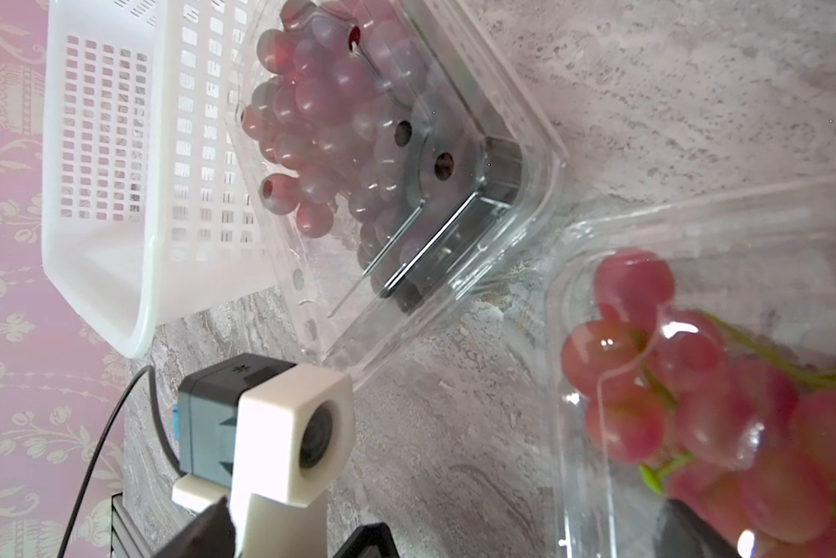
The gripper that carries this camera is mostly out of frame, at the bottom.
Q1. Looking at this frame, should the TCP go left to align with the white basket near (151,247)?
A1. Yes.

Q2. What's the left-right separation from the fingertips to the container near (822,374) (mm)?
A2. Right by 111 mm.

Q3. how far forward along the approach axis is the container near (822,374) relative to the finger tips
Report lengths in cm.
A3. Approximately 4.4 cm.

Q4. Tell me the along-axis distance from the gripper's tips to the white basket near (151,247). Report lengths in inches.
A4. Approximately 5.3 in.

